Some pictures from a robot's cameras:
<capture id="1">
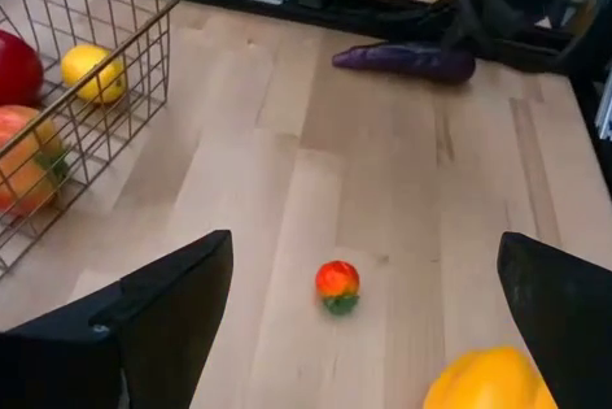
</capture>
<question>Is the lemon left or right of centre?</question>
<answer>left</answer>
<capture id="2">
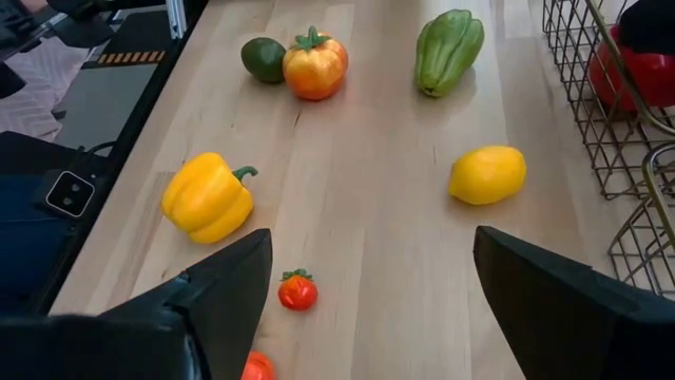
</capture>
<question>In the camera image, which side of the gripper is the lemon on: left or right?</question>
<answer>right</answer>
